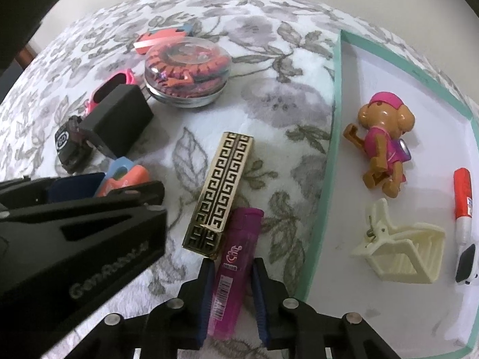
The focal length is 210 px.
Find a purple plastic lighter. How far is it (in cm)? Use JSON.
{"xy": [244, 223], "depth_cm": 12.1}
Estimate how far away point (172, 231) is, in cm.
13.6
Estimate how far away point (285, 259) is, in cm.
12.6
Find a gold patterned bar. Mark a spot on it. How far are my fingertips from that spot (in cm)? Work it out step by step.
Where the fingertips would meet: pixel (231, 266), depth ~ 12.9 cm
Gold patterned bar: pixel (208, 222), depth ~ 12.0 cm
Ahead = object depth - fingertip depth = 12.0 - 12.9 = -0.9 cm
Right of the fingertips ~ -1.4 cm
Down from the fingertips ~ -2.9 cm
Distance = sqrt(ahead**2 + right**2 + down**2) = sqrt((-0.9)**2 + (-1.4)**2 + (-2.9)**2) = 3.3 cm
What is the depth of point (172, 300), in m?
0.080
